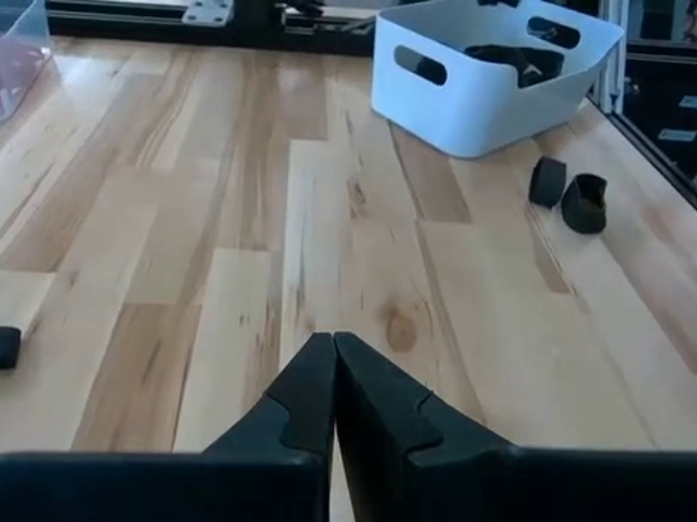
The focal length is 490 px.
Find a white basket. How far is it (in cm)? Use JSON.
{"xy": [473, 112], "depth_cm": 37.1}
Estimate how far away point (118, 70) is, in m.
0.484
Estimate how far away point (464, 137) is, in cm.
38.8
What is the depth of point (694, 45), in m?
0.591
